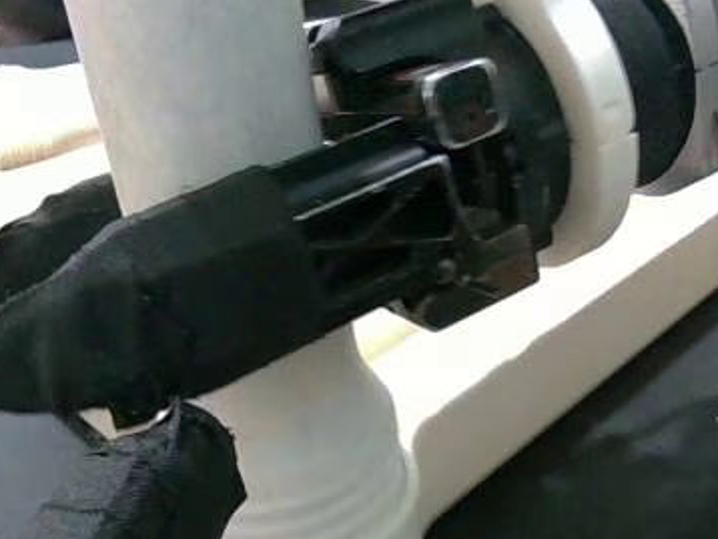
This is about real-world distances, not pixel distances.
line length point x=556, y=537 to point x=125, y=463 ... 14.3 cm
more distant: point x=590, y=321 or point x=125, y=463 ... point x=590, y=321
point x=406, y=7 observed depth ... 13.9 cm
